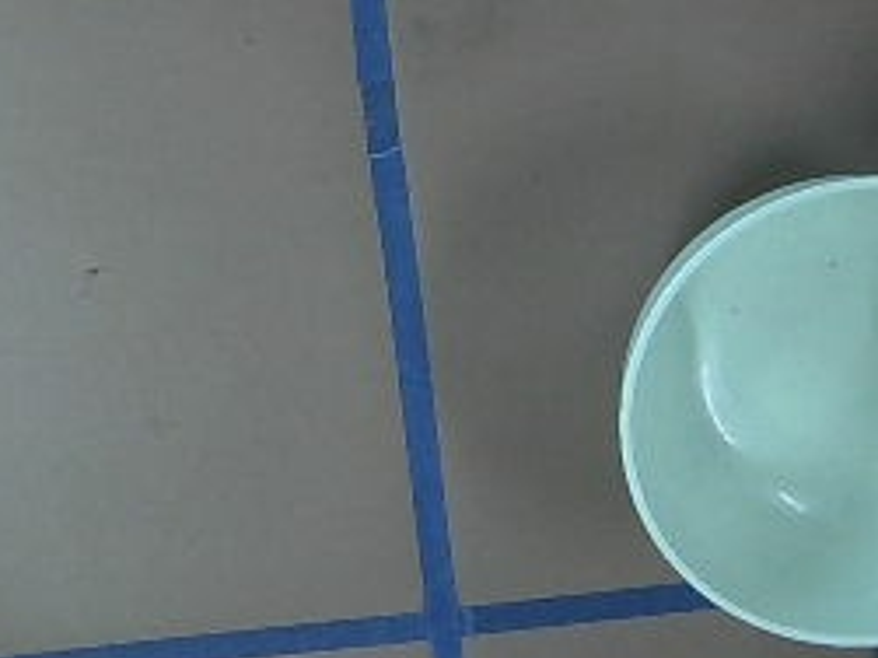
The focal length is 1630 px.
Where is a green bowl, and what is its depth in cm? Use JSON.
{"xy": [872, 404], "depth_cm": 49.1}
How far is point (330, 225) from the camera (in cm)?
49.5
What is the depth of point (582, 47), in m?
0.481
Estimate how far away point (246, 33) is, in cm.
48.5
